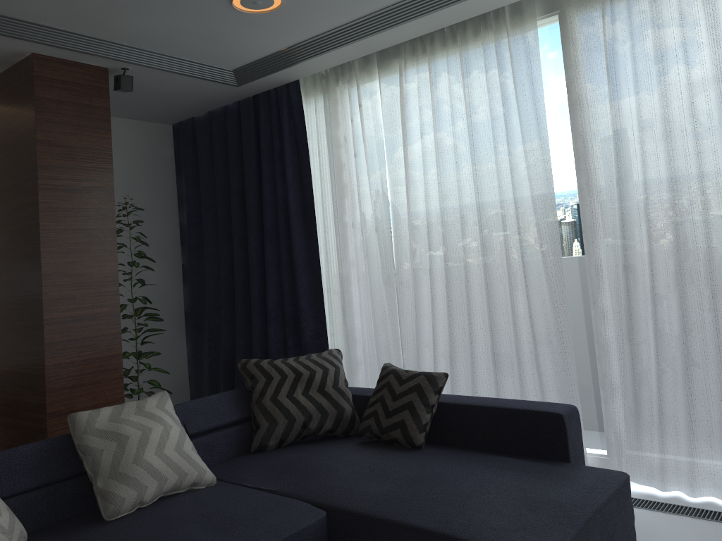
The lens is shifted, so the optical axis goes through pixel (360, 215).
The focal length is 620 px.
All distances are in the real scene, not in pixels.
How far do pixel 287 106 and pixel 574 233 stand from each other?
2257mm

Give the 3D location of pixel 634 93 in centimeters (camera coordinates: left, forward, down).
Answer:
(-134, 304, -59)

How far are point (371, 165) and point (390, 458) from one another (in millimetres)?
1978

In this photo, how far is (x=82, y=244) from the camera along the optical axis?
364 centimetres

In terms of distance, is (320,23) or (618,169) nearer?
(618,169)

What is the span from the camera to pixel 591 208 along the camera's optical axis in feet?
10.4

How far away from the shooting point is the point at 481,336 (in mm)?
3644

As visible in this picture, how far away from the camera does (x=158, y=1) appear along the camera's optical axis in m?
3.03

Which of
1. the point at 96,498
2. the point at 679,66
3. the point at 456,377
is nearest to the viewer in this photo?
the point at 96,498

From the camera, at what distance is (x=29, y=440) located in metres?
3.51

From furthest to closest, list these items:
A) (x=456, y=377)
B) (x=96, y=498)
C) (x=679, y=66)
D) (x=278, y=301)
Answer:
(x=278, y=301) > (x=456, y=377) > (x=679, y=66) > (x=96, y=498)

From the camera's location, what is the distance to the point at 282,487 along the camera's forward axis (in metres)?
2.57

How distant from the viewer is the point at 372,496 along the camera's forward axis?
93.0 inches

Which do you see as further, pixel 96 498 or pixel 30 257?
pixel 30 257

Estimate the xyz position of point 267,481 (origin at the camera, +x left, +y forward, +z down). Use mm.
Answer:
(403, 2687, 1151)

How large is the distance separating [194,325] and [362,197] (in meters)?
2.06

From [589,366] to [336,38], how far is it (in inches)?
92.1

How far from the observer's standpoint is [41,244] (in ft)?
11.3

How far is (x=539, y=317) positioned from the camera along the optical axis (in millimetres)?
3388

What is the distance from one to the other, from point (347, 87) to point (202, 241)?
1927mm

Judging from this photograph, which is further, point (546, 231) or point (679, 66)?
point (546, 231)

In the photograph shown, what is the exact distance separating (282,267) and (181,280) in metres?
1.25

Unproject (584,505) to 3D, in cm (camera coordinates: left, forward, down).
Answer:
(-77, 216, 101)
